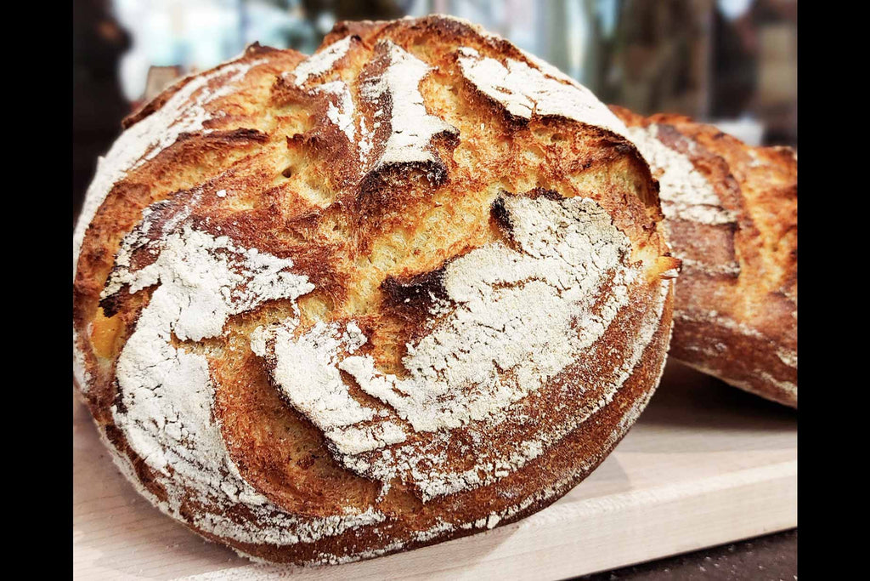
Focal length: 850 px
Estimate the distance from the camera to the round sourdough loaf @ <370, 291>. A rough figure will do. Tell me briefly.
0.33 metres or so.

Estimate the distance from the camera to the spot at pixel <703, 213>. A rough figure will do. Tell me briefly.
0.44 metres or so.

Estimate the distance from the camera to the spot at pixel <191, 135>. A rough figure will do. Tell me briefly.
0.36 metres or so.

Estimate the distance from the camera to the spot at pixel <346, 81>. A rough figure will do. Tell me briefly.
0.37 metres or so.

Estimate the distance from the camera to the spot at pixel <492, 350>. A rough figure will do. Tell me briefly.
0.33 metres or so.

